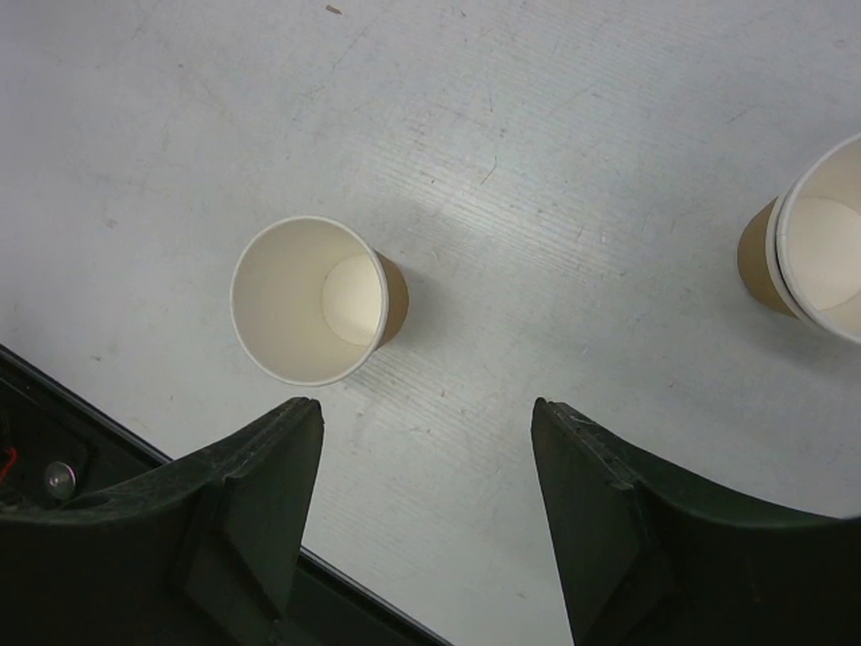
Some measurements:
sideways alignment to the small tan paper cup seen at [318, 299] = Left: 2.8 inches
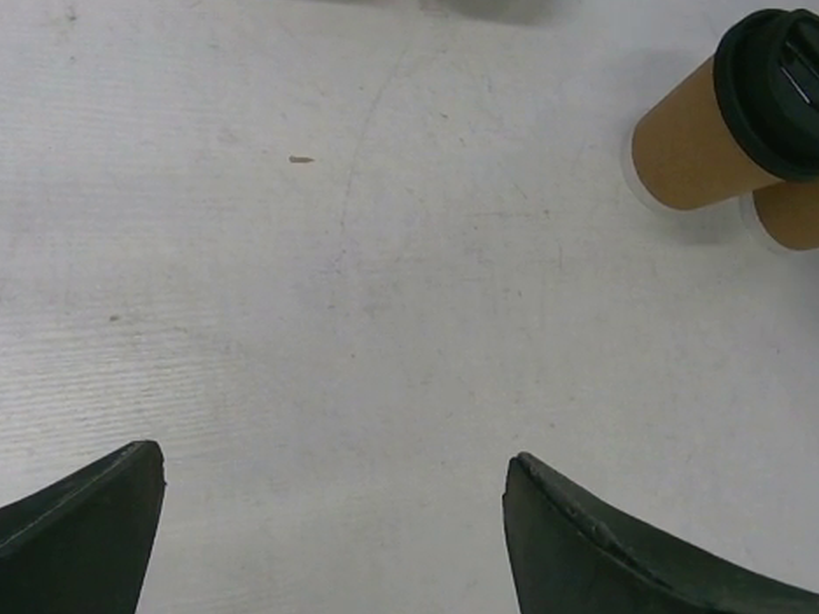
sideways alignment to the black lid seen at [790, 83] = Right: 8.3 inches
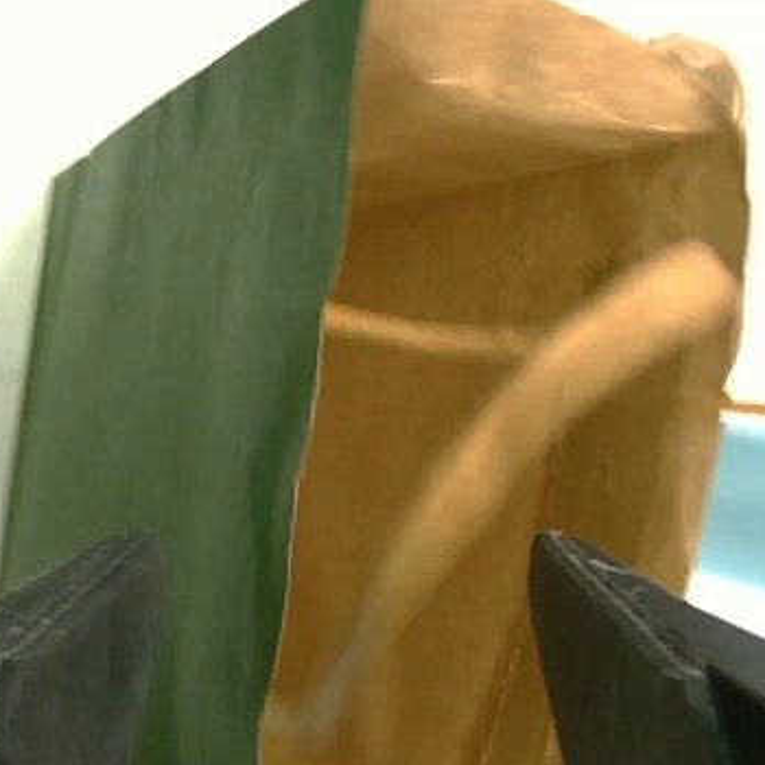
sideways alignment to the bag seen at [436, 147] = Right: 1.2 inches
